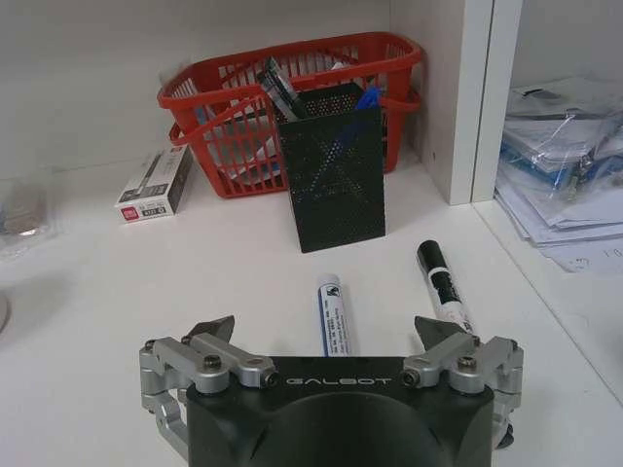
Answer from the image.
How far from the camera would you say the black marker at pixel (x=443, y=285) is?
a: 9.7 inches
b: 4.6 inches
a
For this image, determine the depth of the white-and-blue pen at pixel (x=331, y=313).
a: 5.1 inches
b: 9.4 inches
b
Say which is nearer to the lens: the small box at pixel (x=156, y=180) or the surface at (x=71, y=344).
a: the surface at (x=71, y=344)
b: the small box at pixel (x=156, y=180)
a
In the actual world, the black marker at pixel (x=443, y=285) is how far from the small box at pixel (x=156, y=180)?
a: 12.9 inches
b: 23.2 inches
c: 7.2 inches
a
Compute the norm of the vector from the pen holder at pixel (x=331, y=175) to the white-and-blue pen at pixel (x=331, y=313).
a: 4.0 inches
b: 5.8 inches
a
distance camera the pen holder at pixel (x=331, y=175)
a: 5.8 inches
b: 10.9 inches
b
